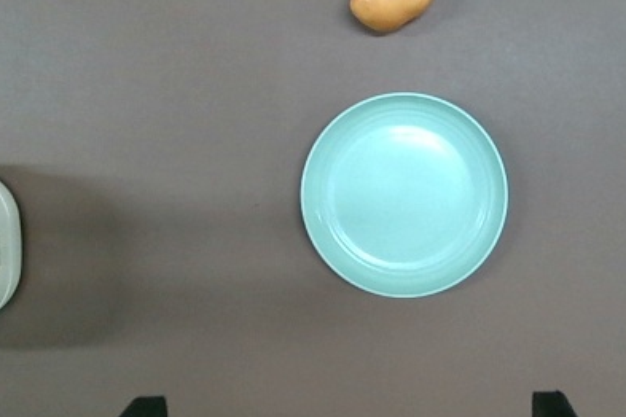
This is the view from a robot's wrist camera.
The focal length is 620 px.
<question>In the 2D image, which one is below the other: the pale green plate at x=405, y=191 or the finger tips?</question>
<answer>The finger tips.</answer>
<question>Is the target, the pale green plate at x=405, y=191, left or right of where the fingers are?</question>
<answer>Right!</answer>
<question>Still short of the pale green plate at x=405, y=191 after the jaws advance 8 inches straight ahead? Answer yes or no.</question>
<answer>Yes.</answer>
